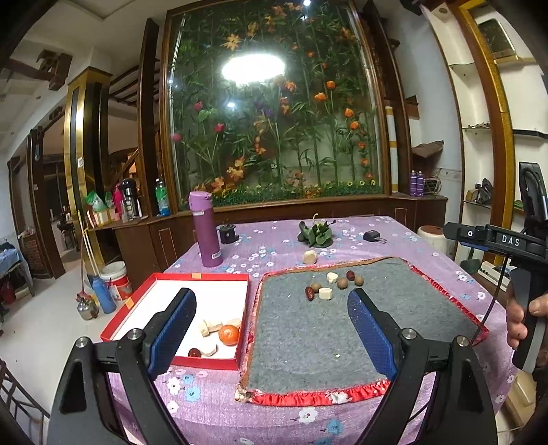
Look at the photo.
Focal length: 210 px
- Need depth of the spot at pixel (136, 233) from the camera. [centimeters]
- ~149 centimeters
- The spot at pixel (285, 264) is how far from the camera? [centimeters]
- ~58 centimeters
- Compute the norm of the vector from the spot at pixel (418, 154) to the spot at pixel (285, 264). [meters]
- ~1.64 meters
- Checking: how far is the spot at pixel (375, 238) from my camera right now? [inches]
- ~26 inches
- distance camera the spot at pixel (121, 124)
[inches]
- ~128 inches
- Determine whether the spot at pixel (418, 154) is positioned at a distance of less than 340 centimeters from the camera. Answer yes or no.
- yes
